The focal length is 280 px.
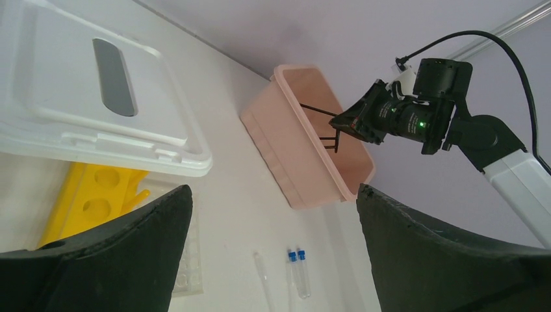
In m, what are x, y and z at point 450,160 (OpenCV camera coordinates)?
(0.510, 0.010, 0.813)

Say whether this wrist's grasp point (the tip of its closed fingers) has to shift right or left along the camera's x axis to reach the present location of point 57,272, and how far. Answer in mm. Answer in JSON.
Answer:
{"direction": "left", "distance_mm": 44}

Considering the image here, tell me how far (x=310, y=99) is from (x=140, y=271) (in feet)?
2.09

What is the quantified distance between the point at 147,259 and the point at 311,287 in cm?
50.7

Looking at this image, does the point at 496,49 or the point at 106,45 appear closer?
the point at 106,45

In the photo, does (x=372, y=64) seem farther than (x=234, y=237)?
Yes

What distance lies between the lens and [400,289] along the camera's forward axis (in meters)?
0.10

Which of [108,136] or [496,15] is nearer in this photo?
[108,136]

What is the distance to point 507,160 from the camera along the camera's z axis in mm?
353

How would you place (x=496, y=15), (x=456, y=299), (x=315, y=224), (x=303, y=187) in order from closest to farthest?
(x=456, y=299)
(x=303, y=187)
(x=315, y=224)
(x=496, y=15)

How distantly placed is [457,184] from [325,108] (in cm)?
45.5

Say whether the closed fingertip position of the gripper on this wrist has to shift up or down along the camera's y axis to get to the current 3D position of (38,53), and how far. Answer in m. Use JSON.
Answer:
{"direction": "up", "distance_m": 0.124}

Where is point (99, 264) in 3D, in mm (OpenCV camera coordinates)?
(-46, 28, 71)

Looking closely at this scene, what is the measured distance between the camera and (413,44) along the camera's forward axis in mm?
783

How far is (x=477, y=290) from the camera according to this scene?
0.06 metres

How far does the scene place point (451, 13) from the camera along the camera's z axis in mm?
707

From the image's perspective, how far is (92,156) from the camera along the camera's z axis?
0.800 ft

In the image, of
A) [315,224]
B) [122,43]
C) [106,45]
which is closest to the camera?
[106,45]

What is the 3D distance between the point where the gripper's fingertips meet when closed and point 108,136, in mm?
195

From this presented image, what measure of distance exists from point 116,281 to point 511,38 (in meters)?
1.05

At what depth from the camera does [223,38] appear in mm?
648

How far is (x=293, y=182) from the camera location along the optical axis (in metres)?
0.57

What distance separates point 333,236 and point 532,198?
1.320 feet

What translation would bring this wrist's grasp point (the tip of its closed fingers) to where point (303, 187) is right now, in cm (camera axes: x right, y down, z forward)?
(5.4, 4.2, 41.2)

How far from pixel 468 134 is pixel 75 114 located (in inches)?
17.91

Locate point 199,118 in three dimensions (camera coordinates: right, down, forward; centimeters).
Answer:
(-14.1, -7.2, 51.2)

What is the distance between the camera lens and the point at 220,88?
0.59 m
